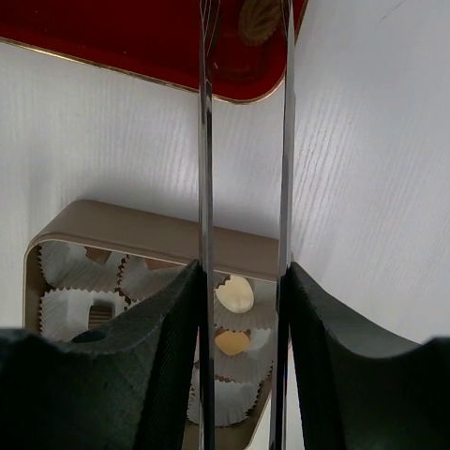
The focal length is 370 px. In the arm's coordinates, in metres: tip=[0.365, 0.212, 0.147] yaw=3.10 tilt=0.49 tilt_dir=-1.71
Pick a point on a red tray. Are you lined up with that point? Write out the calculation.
Red tray: pixel (146, 39)
Where the gripper would land: (237, 182)
Gap right in the image ≈ -0.056 m
Gap up in the image ≈ 0.093 m
Image right, in the arm's axes = (cos(yaw), sin(yaw)) = (cos(3.10), sin(3.10)) = (-0.999, 0.042)
Image up, in the arm's axes = (-sin(yaw), cos(yaw)) = (-0.042, -0.999)
Move = gap right * image right + gap up * image up = -0.056 * (-0.999, 0.042) + 0.093 * (-0.042, -0.999) = (0.052, -0.095) m
Goal = tip + move = (0.365, 0.212) + (0.052, -0.095) = (0.417, 0.117) m
Length of the move = sqrt(0.052^2 + (-0.095)^2) = 0.108 m
Lined up (within 0.02 m)? 0.108 >= 0.02, so no
